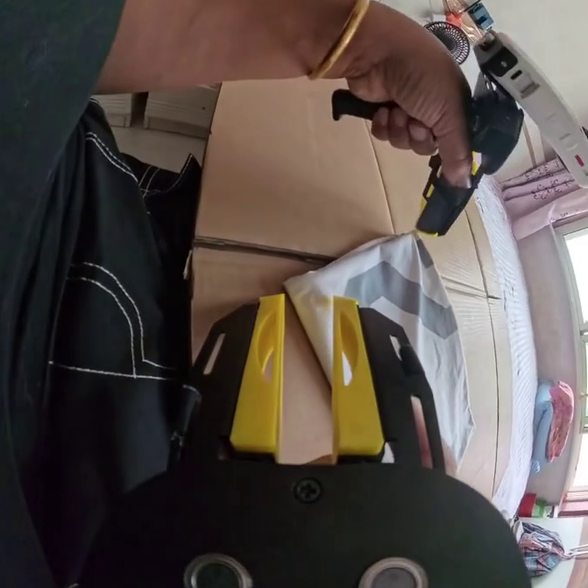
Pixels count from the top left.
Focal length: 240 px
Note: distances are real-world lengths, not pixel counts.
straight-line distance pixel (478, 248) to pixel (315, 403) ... 961 mm
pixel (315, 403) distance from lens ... 254 mm
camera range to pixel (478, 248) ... 815 mm
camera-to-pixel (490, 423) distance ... 573 mm
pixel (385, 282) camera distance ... 328 mm
